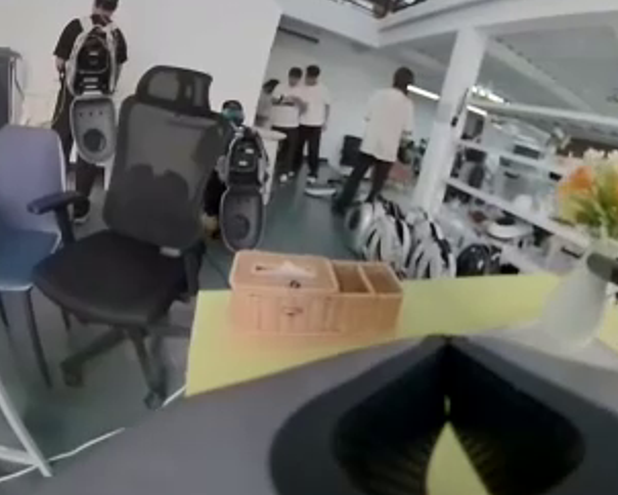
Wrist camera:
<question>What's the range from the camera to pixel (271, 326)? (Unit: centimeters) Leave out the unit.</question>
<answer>59.6</answer>
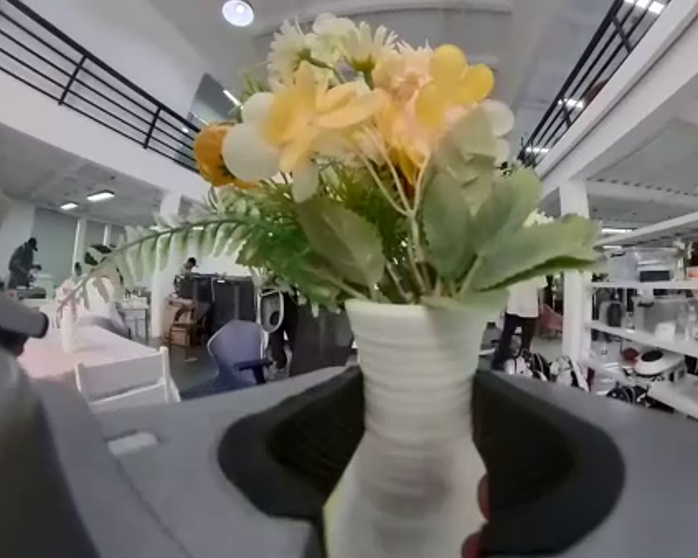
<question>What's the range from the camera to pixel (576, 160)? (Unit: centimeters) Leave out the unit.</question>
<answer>172.4</answer>
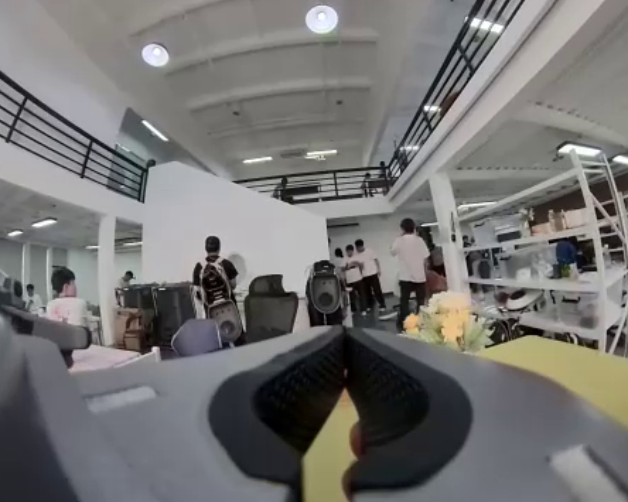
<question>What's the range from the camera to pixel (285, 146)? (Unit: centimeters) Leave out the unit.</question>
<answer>763.2</answer>
